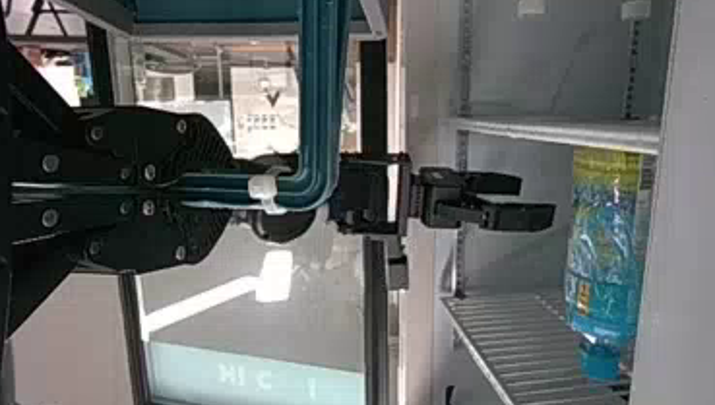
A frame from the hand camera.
the spot at x=665, y=320 distance from lens:
164 millimetres
farther from camera (the spot at x=440, y=338 vs the spot at x=539, y=390):
the spot at x=440, y=338
the spot at x=161, y=272 z distance from camera:
812 millimetres
depth reading for the spot at x=343, y=256:
710 millimetres
sensor-to-spot at x=590, y=287 distance:
330 millimetres
range to the spot at x=512, y=338:
568 millimetres
